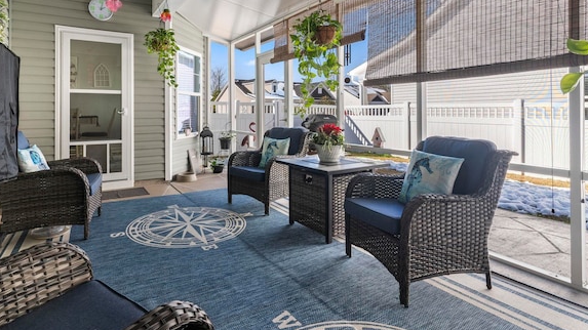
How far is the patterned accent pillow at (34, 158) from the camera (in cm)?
313.3
